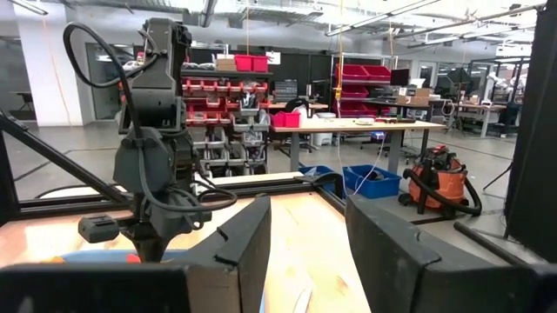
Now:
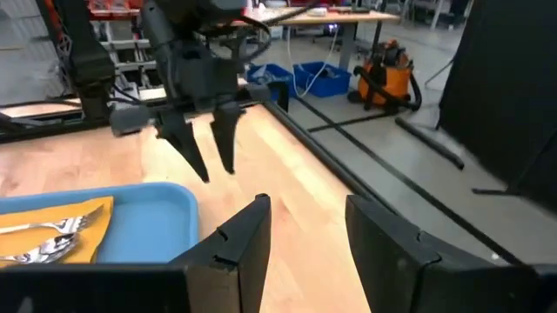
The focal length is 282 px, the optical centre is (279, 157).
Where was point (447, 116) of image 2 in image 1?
[516, 224]
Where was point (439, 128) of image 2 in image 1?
[508, 237]
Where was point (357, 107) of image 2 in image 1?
[409, 210]
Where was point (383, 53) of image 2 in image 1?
[432, 157]
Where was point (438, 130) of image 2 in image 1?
[507, 240]
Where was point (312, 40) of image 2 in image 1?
[360, 146]
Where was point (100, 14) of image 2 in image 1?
[186, 122]
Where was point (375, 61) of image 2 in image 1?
[425, 165]
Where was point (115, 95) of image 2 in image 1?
[195, 178]
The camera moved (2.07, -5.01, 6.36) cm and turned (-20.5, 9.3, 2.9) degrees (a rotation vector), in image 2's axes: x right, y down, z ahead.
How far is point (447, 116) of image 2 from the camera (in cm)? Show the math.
Same point in image 1: (516, 224)
Lens distortion: small
Corrected for the turn = (516, 224) rotated by (20.5, -9.3, -2.9) degrees = (445, 110)
Disparity in y = 110 - 116 = -6 px, too small to triangulate
Depth: about 237.6 cm
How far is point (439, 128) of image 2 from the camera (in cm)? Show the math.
Same point in image 1: (508, 237)
Lens distortion: small
Corrected for the turn = (508, 237) rotated by (20.5, -9.3, -2.9) degrees = (436, 122)
Disparity in y = 122 - 128 = -6 px, too small to triangulate
Depth: about 242.8 cm
